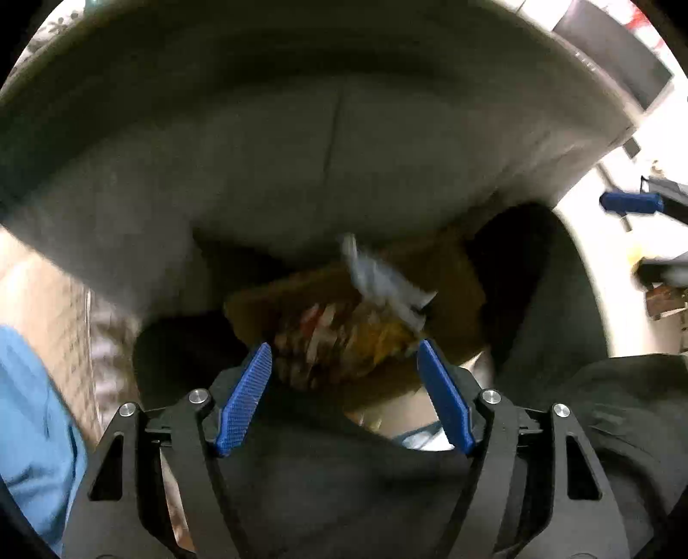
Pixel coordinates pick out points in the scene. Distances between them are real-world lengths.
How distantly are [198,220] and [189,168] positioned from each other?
5.1 cm

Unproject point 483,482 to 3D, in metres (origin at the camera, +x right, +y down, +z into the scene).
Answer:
(0.032, 0.047, 0.042)

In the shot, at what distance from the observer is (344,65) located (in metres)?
0.097

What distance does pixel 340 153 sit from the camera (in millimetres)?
153

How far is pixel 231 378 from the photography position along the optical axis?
0.274 feet

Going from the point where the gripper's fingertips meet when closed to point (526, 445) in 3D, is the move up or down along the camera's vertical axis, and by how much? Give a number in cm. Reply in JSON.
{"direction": "down", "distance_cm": 2.0}

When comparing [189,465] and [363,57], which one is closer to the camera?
[189,465]

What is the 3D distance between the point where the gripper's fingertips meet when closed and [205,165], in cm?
13.3

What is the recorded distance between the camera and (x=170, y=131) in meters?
0.103

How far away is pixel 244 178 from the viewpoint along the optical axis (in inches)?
5.97

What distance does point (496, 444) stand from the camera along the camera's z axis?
0.052 m

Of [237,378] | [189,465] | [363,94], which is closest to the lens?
[189,465]

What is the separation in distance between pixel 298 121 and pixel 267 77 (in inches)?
1.30

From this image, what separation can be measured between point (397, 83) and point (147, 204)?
0.579 feet

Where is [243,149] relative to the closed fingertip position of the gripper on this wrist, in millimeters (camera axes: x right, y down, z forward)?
(-58, -110, 1)

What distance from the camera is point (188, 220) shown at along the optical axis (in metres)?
0.169

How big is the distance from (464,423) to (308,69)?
15.6 cm

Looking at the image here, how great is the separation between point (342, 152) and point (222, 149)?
73 mm

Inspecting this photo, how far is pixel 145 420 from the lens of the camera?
0.203 feet

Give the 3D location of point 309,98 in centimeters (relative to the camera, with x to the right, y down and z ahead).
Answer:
(-1.8, -9.3, 11.3)

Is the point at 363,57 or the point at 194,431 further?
the point at 363,57

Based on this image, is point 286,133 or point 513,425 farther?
point 286,133

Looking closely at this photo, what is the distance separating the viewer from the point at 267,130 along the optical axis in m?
0.126

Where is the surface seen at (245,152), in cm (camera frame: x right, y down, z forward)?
(-5.7, -7.4, 13.4)

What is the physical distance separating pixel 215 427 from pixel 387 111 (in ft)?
0.551

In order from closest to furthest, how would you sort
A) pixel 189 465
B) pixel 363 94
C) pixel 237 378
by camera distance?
pixel 189 465 → pixel 237 378 → pixel 363 94

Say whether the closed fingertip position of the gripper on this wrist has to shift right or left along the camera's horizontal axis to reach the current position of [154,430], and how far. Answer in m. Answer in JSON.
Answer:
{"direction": "left", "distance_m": 0.060}
